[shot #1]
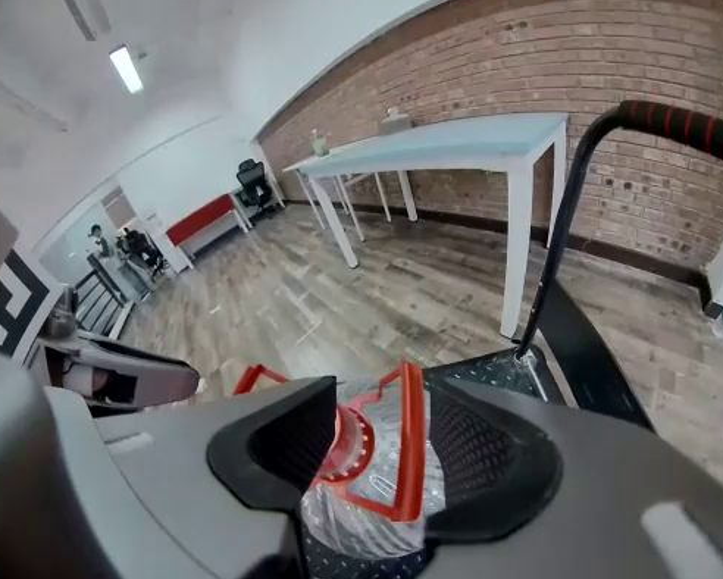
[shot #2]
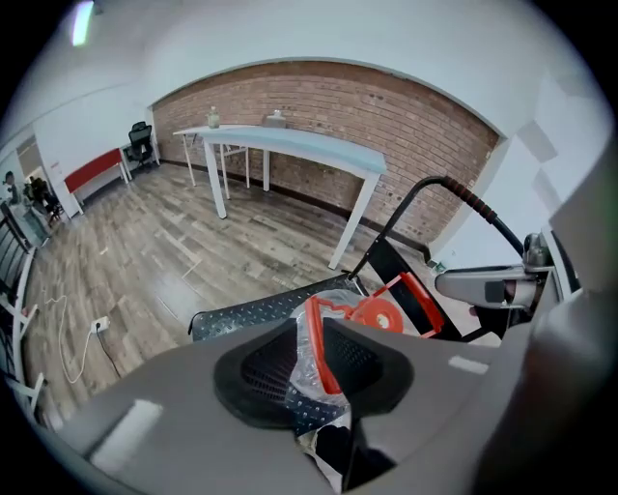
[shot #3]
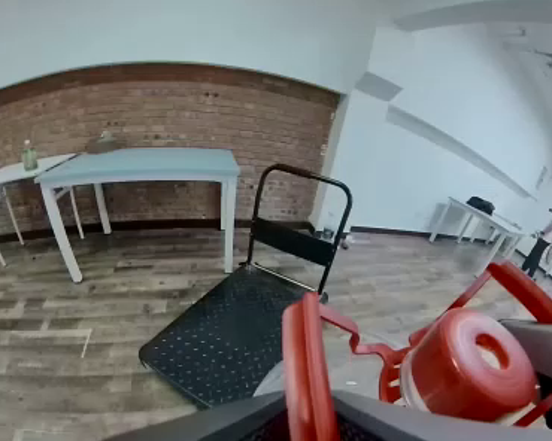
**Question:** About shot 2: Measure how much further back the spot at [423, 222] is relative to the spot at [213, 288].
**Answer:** Roughly 42 cm farther from the camera.

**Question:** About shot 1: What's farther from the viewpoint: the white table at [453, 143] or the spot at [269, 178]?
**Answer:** That would be the spot at [269, 178].

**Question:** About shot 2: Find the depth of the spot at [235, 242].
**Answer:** Its depth is about 105 cm.

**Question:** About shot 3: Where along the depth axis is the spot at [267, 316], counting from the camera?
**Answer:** Depth: 103 cm.

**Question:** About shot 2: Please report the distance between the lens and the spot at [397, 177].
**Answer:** That's 108 cm.

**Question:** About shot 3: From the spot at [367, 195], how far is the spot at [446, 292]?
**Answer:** Straight line: 134 cm.

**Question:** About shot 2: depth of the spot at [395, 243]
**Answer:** The spot at [395, 243] sits about 139 cm away.

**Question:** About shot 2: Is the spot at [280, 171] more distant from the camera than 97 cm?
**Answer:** yes

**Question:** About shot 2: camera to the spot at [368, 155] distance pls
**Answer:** Its depth is about 68 cm.

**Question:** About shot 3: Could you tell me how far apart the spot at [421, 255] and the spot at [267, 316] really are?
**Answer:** About 227 cm.

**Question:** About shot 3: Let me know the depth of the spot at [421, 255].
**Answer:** Approximately 238 cm.

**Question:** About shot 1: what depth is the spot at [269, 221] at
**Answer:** I'd say 347 cm.

